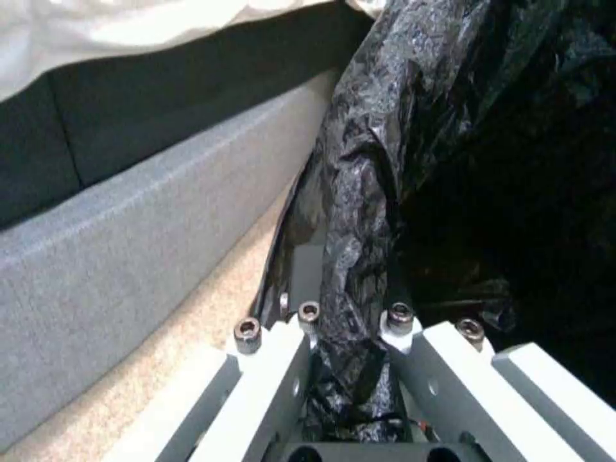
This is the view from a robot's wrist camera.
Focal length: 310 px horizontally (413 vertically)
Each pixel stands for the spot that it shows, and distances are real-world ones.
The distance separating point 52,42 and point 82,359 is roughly 0.267 m.
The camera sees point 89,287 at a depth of 0.358 m.
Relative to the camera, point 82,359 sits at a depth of 0.375 m.
